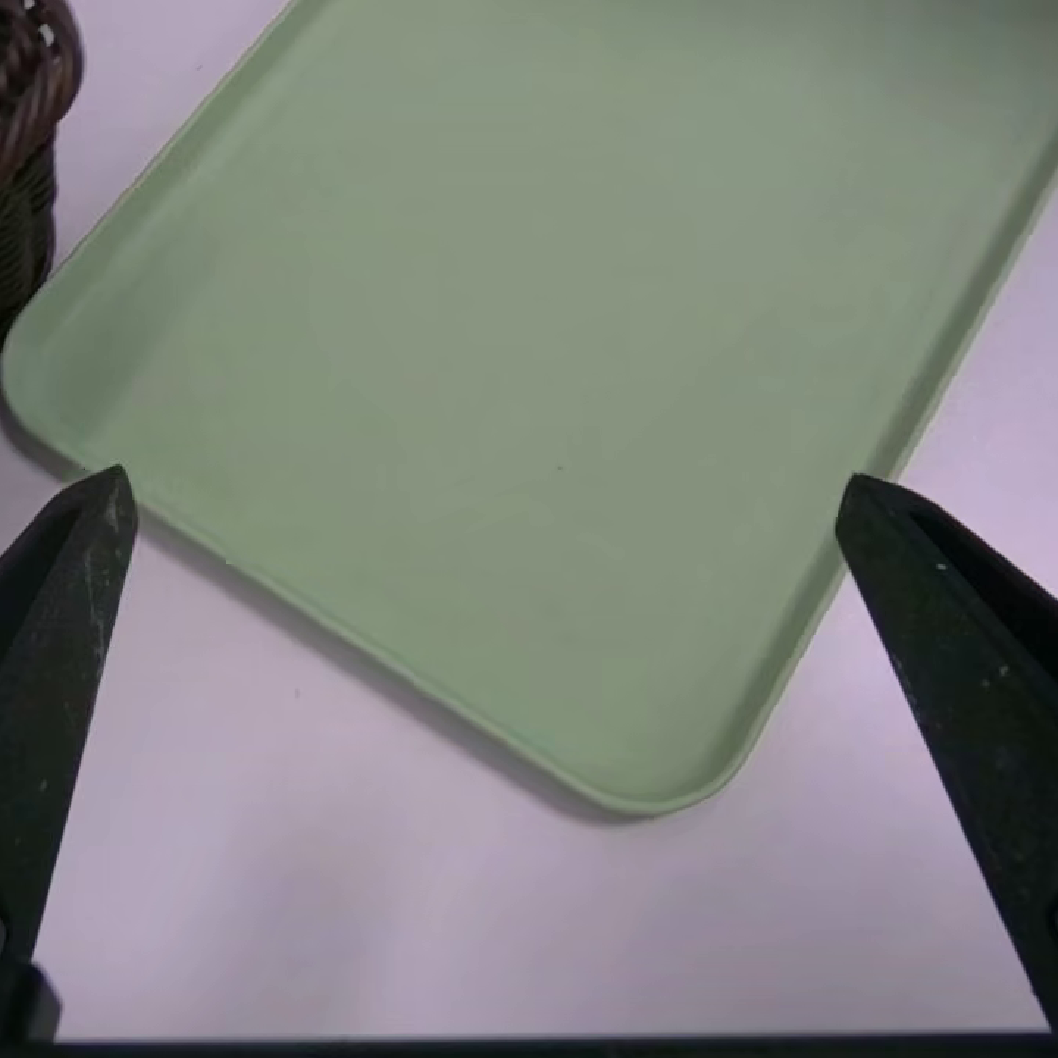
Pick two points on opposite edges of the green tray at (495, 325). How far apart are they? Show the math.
True span ≈ 27.0 cm
Edge pixels: (240, 67), (917, 429)
Span in the image = √((917 - 240)² + (429 - 67)²) = 768 px
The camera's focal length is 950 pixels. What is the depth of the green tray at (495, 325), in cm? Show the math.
Distance from the camera = focal length × true span / span in the image = 950 × 27.0 / 768 = 33.4 cm
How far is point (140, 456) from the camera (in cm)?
31.3
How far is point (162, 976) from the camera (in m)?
0.27
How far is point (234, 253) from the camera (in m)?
0.34
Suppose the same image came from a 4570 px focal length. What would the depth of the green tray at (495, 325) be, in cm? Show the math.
Distance from the camera = focal length × true span / span in the image = 4570 × 27.0 / 768 = 160.7 cm
